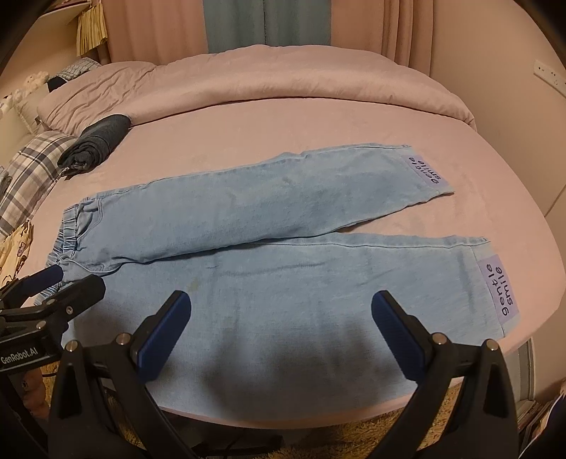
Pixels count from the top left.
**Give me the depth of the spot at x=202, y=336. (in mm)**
Depth: 180 millimetres.

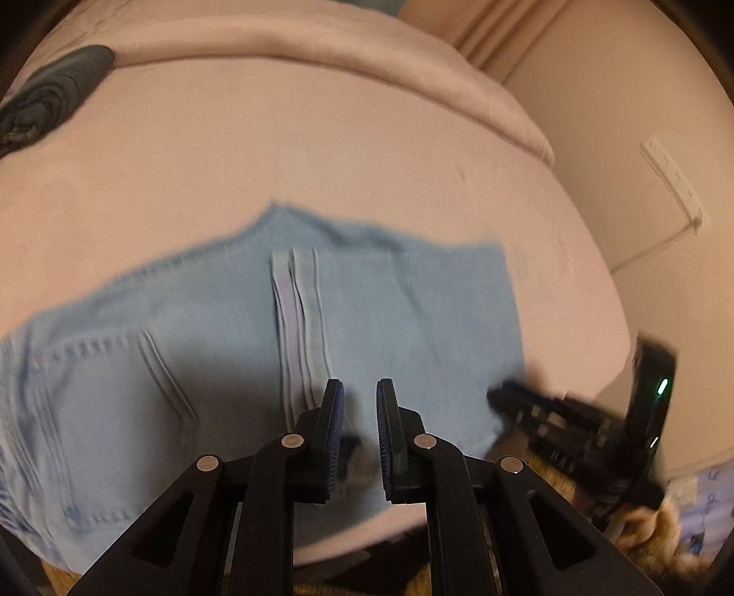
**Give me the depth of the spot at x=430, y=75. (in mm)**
Depth: 452 millimetres.

